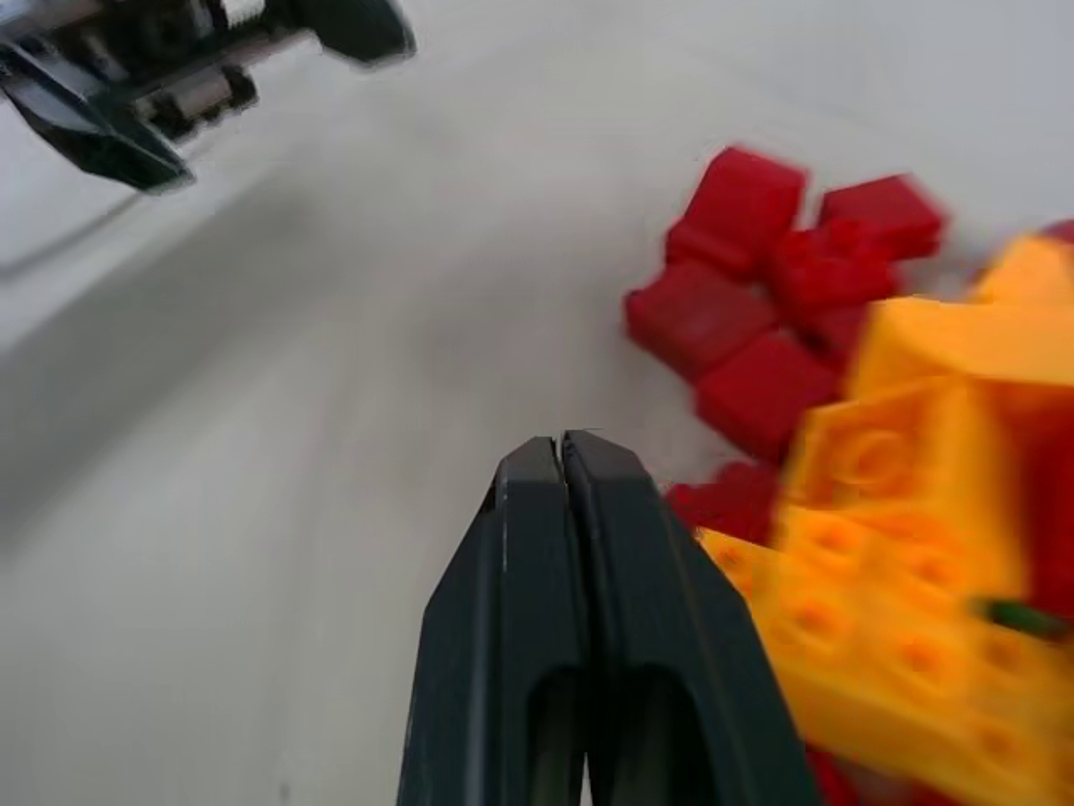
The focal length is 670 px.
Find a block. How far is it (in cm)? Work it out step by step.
Position in the image: (722, 225)
Edge pixels: (694, 192), (775, 241)
Size in the image = √((775 - 694)² + (241 - 192)²) = 95 px
Real size ≈ 3.1 cm
Depth = focal length · real size / size in the image = 670 · 3.1 / 95 = 21.9 cm
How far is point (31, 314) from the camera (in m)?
0.27
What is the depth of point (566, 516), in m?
0.07
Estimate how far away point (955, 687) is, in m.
0.09
